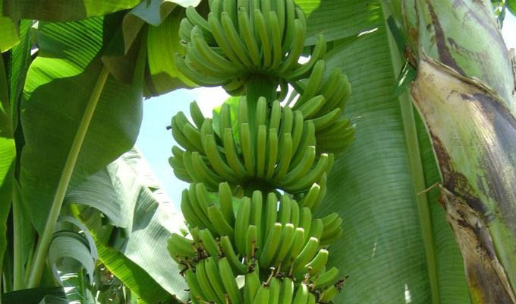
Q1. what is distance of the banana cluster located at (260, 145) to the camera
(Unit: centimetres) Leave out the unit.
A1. 220.1

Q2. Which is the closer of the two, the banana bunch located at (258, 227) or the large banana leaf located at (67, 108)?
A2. banana bunch

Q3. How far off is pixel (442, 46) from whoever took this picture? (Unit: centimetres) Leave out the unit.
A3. 196.2

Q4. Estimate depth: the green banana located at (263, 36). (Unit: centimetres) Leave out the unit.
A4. 233.3

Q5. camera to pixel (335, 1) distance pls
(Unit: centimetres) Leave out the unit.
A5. 276.0

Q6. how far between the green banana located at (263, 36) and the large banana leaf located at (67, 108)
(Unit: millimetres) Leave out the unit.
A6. 1256

